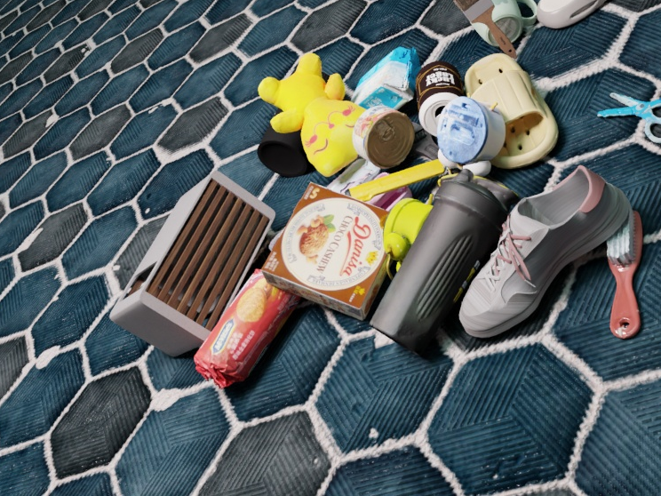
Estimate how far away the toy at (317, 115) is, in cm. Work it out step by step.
Edges: (266, 77), (335, 174)
True span parallel to the image plane ≈ 18.5 cm
Apparent span = sqrt((335 - 266)^2 + (174 - 77)^2) = 119 px
Focal length ≈ 820 px
Distance = focal length * true span / apparent span = 820 * 18.5 / 119 = 127.5 cm
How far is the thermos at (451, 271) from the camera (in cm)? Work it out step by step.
Edges: (485, 179), (401, 345)
True span parallel to the image plane ≈ 22.0 cm
Apparent span = sqrt((485 - 401)^2 + (345 - 179)^2) = 186 px
Distance = focal length * true span / apparent span = 820 * 22.0 / 186 = 97.0 cm
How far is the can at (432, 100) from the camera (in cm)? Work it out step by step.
Edges: (435, 61), (435, 136)
True span parallel to the image plane ≈ 11.2 cm
Apparent span = 136 - 61 = 75 px
Distance = focal length * true span / apparent span = 820 * 11.2 / 75 = 122.5 cm
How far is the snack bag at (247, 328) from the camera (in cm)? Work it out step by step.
Edges: (275, 286), (210, 380)
True span parallel to the image plane ≈ 15.1 cm
Apparent span = sqrt((275 - 210)^2 + (380 - 286)^2) = 114 px
Distance = focal length * true span / apparent span = 820 * 15.1 / 114 = 108.6 cm
